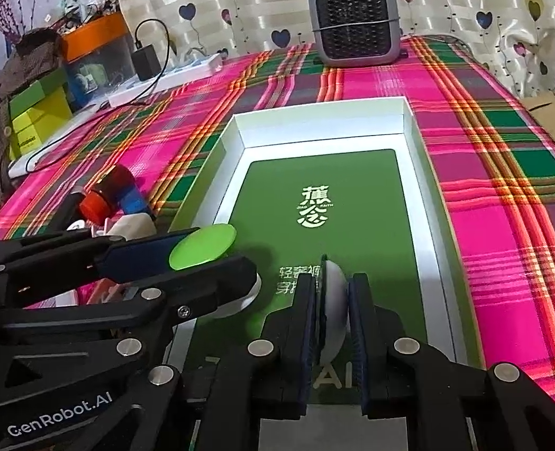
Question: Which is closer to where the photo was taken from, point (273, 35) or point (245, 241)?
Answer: point (245, 241)

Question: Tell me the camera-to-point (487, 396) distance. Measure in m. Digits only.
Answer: 0.058

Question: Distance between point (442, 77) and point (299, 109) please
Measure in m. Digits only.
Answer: 0.214

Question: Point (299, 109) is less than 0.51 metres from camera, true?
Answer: Yes

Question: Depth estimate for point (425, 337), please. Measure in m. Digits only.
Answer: 0.129

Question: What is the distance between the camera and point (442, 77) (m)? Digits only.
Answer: 0.329

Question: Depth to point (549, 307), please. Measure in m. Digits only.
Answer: 0.114

